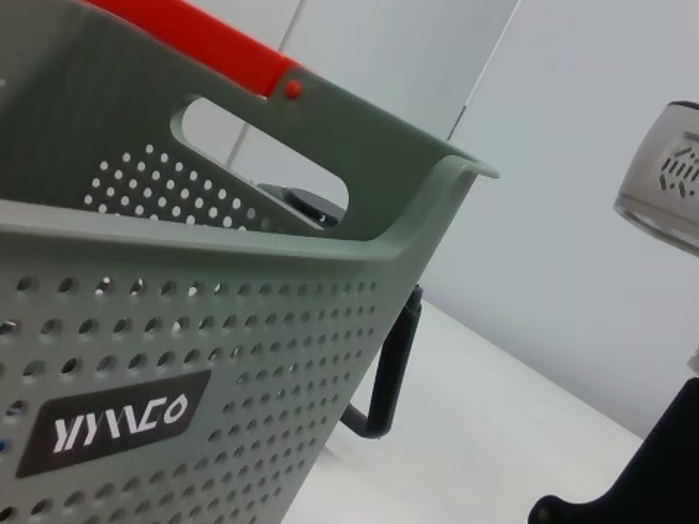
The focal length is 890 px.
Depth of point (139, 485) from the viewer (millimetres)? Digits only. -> 250
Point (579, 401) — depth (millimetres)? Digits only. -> 892
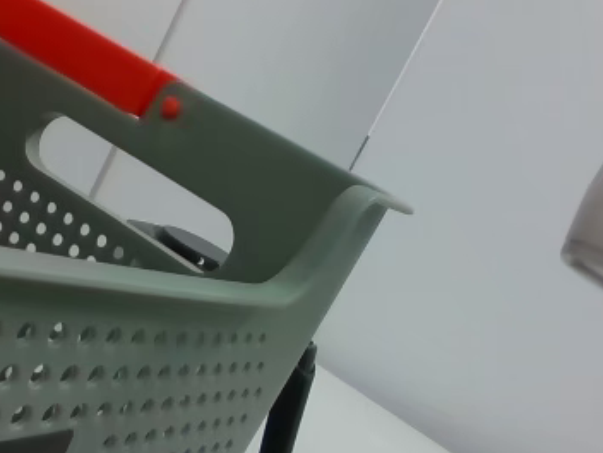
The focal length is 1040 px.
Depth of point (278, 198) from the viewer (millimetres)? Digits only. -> 396
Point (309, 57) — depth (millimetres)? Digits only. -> 798
